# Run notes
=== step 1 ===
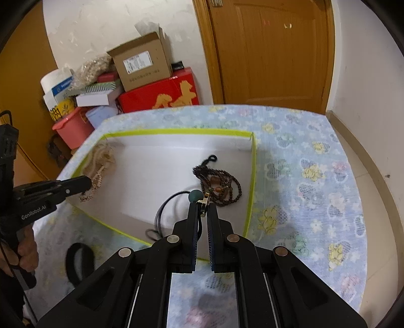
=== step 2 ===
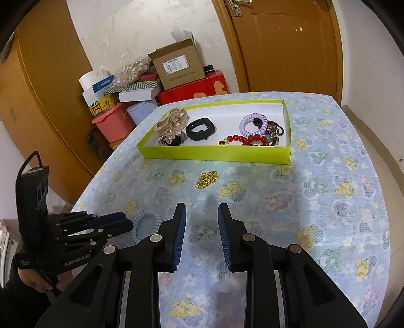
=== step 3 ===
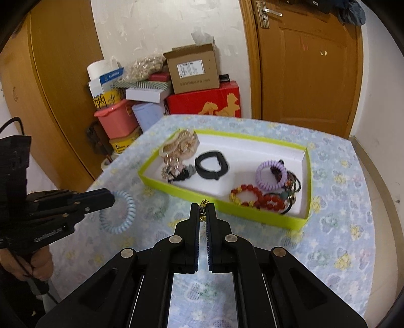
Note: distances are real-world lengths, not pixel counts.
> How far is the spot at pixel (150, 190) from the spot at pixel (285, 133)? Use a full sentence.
Measured in 3D, the distance from the spot at pixel (150, 190) to the spot at pixel (285, 133) is 0.324 metres.
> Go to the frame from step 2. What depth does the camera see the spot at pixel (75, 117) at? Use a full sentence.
In camera coordinates, the spot at pixel (75, 117) has a depth of 0.674 metres.
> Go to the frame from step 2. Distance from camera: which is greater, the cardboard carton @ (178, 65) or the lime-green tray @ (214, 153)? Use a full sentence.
Comparing how far the cardboard carton @ (178, 65) and the lime-green tray @ (214, 153) are from the camera, the farther is the cardboard carton.
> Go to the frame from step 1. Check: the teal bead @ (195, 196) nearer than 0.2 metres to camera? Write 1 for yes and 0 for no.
1
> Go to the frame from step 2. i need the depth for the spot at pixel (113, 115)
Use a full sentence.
The distance between the lens and the spot at pixel (113, 115) is 0.781 metres.
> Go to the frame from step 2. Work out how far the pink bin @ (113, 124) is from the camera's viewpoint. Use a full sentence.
The camera sees the pink bin @ (113, 124) at a depth of 0.811 metres.
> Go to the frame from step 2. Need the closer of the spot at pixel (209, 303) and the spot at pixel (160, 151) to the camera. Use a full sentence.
Out of the spot at pixel (209, 303) and the spot at pixel (160, 151), closest to the camera is the spot at pixel (209, 303).
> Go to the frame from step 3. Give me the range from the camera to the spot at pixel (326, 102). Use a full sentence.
In camera coordinates, the spot at pixel (326, 102) has a depth of 0.756 metres.
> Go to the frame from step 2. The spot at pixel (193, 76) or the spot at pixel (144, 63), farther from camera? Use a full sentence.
Comparing the spot at pixel (193, 76) with the spot at pixel (144, 63), the object at greater depth is the spot at pixel (193, 76).
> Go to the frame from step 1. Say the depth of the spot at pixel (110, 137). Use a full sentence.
Relative to the camera, the spot at pixel (110, 137) sits at a depth of 0.267 metres.
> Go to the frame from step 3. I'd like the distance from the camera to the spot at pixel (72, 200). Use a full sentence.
The z-distance from the camera to the spot at pixel (72, 200) is 0.127 metres.
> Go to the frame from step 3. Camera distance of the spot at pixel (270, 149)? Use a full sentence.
From where the picture was taken, the spot at pixel (270, 149) is about 0.279 metres away.
